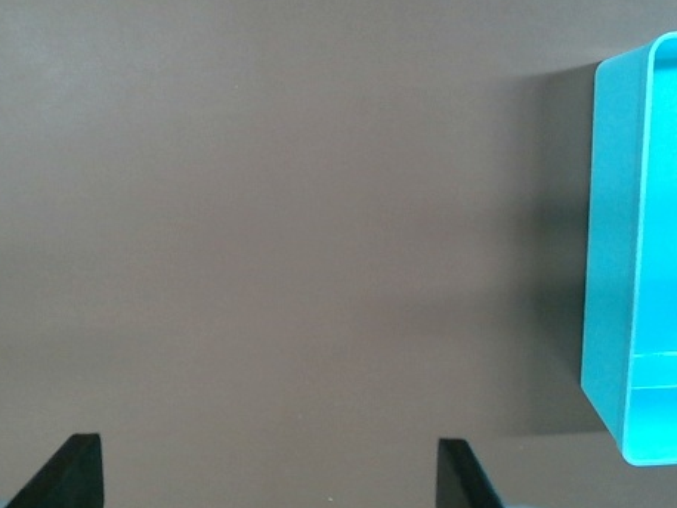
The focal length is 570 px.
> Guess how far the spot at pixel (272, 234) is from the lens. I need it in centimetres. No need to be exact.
51
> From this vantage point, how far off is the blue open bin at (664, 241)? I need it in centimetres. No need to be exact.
51
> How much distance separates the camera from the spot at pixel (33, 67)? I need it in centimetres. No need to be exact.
47
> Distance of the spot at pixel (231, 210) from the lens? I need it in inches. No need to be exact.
20
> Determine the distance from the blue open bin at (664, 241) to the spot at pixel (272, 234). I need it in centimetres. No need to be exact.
35
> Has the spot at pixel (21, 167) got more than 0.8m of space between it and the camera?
no
